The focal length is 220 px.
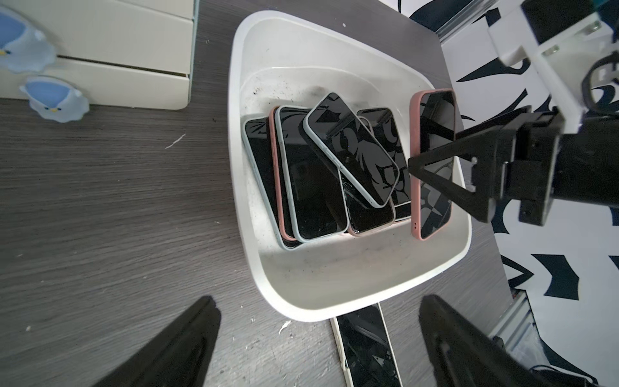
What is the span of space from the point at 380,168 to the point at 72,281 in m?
0.32

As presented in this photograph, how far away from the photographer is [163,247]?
19.2 cm

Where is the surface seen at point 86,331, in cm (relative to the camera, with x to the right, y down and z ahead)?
(-16.8, 9.9, 15.8)

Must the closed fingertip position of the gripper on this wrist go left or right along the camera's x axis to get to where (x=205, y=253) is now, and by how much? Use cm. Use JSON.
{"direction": "left", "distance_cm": 10.5}

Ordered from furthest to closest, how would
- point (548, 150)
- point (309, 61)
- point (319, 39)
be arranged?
point (309, 61)
point (319, 39)
point (548, 150)

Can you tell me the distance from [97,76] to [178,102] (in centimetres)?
5.6

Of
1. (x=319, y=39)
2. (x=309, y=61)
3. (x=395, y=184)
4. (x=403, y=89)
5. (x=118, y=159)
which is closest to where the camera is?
(x=118, y=159)

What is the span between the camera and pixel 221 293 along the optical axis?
8.18 inches

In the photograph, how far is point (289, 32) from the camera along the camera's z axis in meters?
0.24

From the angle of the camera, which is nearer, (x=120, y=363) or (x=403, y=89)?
(x=120, y=363)

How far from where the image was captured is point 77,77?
6.14 inches

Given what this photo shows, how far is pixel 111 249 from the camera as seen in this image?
174 millimetres

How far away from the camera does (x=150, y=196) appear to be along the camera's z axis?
0.20 meters

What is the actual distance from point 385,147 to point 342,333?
0.25 metres

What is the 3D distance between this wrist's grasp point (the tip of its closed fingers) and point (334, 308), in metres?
0.10

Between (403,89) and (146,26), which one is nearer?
(146,26)

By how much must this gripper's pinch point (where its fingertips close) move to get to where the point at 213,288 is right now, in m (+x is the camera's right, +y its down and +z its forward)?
(-0.097, 0.040, 0.110)

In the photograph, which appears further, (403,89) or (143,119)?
(403,89)

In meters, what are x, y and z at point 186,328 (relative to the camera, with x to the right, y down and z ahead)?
(-0.043, 0.045, 0.073)

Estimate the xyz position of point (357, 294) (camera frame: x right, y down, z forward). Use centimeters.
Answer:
(4.1, 9.6, 20.6)

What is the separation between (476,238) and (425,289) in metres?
0.24

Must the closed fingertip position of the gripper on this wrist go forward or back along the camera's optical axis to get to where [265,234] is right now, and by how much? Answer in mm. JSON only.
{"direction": "forward", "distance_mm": 144}

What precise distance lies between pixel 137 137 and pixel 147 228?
7.8cm

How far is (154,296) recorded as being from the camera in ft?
0.60

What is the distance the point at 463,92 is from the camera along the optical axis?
63.2cm

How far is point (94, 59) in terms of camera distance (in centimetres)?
14.7

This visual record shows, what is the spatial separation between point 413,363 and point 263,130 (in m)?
0.37
